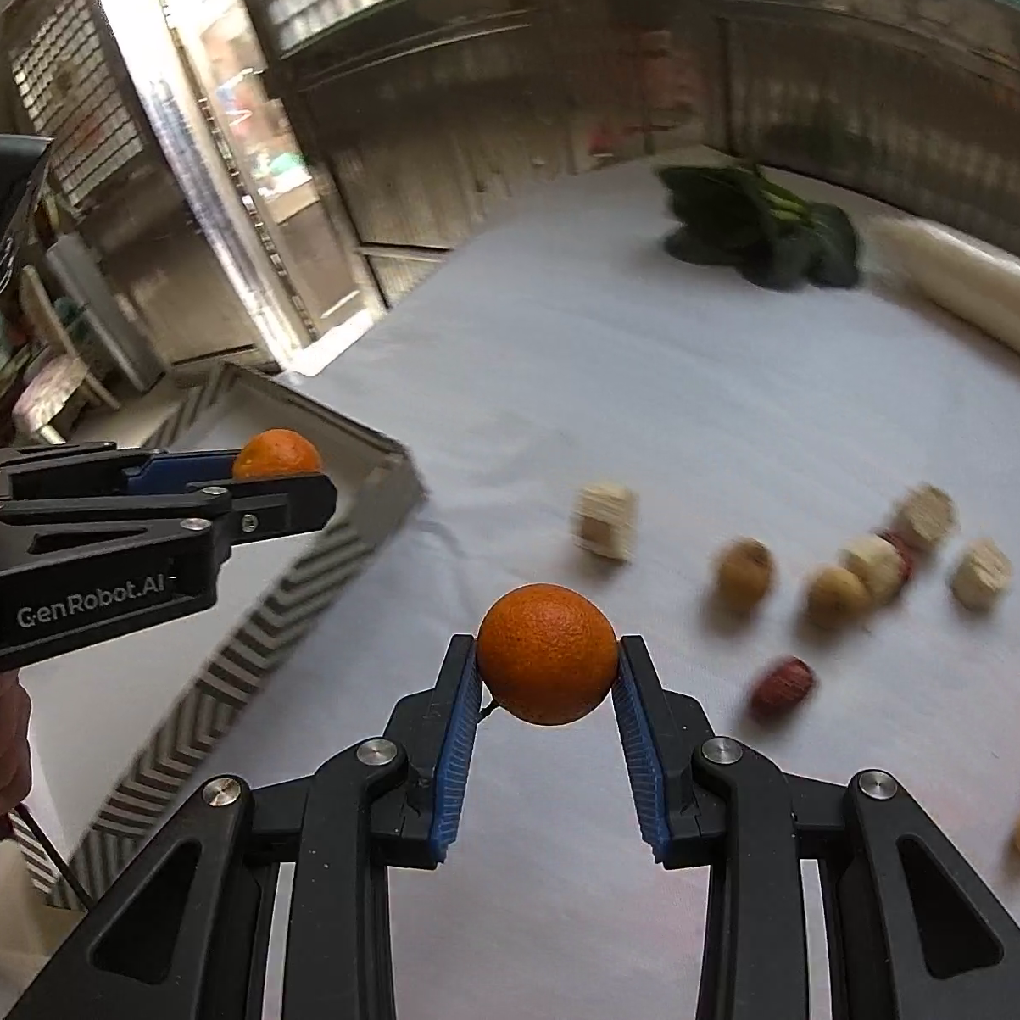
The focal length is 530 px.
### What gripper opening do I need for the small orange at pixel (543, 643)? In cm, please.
3.0 cm

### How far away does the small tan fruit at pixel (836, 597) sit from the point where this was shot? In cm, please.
17.3 cm

